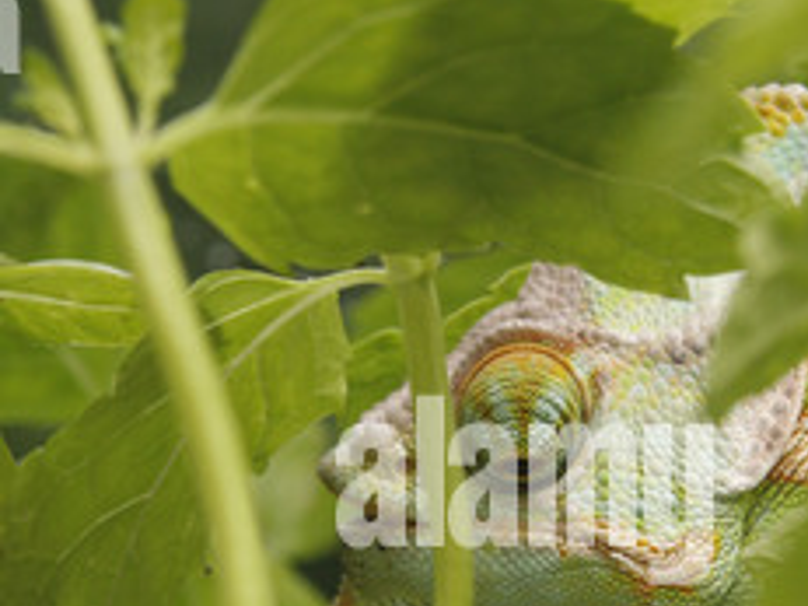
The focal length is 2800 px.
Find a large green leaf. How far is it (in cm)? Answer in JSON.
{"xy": [463, 120], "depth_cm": 23.4}
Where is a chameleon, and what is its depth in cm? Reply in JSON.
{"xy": [655, 597], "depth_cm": 29.2}
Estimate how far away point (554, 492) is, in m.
0.294
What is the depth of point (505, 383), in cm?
29.1
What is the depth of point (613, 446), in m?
0.294
